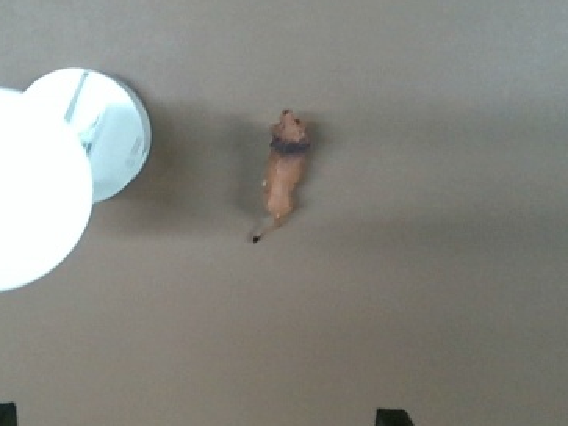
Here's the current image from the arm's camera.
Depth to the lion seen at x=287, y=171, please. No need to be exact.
20 inches

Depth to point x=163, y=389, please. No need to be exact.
24 inches

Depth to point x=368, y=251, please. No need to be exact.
23 inches

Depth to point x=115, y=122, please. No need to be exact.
20 inches

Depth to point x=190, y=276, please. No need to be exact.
23 inches

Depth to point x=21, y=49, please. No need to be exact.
21 inches

